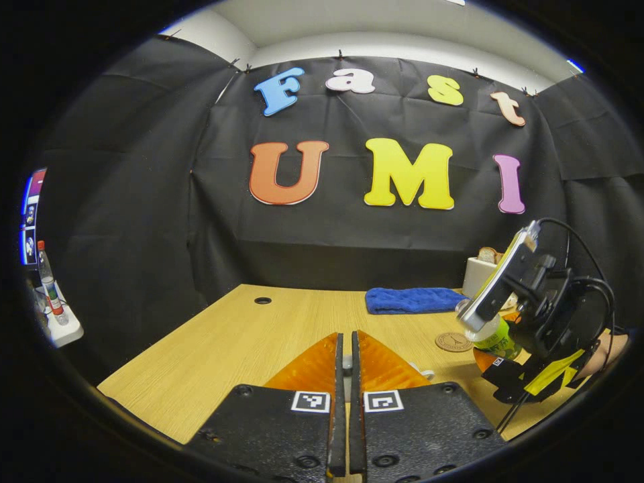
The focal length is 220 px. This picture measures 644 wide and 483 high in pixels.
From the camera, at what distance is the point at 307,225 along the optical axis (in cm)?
72.1

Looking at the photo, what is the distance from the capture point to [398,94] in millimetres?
679

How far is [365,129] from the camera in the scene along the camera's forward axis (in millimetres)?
698

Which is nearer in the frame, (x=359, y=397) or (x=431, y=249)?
(x=359, y=397)

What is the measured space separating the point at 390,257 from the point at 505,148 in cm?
77.9

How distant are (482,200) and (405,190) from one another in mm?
309

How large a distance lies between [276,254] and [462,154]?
82.3 centimetres

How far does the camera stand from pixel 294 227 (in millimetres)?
726

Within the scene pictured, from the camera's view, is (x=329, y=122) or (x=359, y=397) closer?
(x=359, y=397)

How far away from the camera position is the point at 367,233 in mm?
695

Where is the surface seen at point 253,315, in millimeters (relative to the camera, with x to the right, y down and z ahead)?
(-179, 211, 498)

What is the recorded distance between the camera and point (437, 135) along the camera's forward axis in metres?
0.652

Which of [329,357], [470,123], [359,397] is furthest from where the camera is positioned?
[470,123]

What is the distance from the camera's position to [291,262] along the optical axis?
730mm

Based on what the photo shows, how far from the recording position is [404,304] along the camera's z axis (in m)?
0.528

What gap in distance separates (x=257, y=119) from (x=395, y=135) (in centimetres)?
56.9

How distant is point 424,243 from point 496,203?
36.2 centimetres

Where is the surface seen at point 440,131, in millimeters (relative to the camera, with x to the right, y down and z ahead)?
(454, -507, 650)

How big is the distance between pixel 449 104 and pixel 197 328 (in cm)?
126.2

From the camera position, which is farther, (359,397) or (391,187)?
(391,187)

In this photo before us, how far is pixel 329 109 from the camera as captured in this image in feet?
2.359

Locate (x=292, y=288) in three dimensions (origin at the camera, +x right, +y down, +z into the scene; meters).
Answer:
(-0.108, 0.187, 0.742)

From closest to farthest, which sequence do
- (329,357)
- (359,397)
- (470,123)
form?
1. (359,397)
2. (329,357)
3. (470,123)
